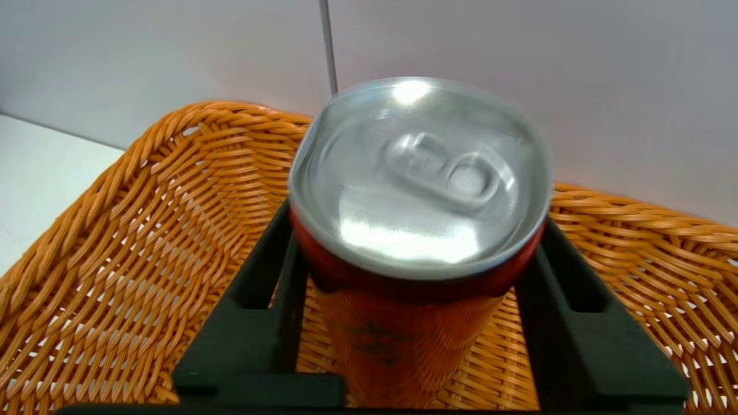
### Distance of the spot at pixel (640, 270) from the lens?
roughly 174mm

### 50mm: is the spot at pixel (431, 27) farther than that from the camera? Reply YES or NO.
YES

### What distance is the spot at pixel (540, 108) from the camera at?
roughly 148mm

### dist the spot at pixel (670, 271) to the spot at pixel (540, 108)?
roughly 99mm

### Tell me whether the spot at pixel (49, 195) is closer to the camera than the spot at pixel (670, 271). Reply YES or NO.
NO

